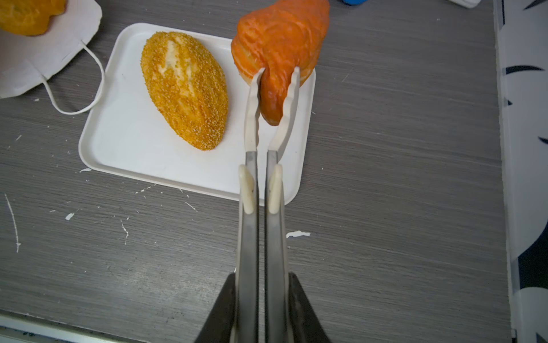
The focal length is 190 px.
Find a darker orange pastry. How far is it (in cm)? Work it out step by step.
Pixel: (282, 32)
Opposite edges: (233, 39), (313, 67)
Span in the image = √((313 - 233)² + (67 - 39)²) = 85 px
Physical span ≈ 7.1 cm
Depth = focal length · physical span / span in the image = 190 · 7.1 / 85 = 15.9 cm
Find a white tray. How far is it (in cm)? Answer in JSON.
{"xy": [130, 144], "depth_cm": 27.4}
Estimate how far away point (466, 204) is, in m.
0.27
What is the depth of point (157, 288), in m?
0.24
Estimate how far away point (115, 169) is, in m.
0.27
